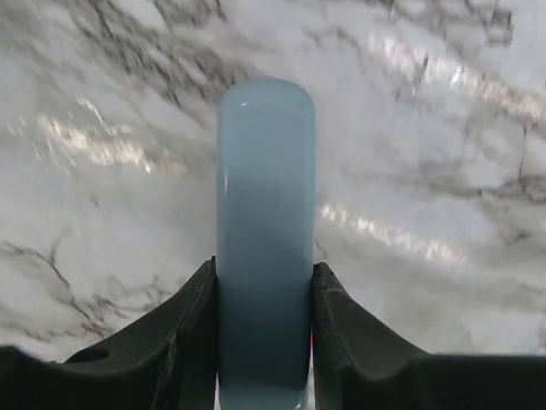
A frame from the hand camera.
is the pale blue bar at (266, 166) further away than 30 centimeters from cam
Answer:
nope
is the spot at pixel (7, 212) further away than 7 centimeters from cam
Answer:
yep
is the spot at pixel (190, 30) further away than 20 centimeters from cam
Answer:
nope
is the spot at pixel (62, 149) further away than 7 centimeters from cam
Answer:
yep
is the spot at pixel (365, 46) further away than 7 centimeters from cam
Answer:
yep
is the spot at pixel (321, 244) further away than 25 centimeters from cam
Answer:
nope
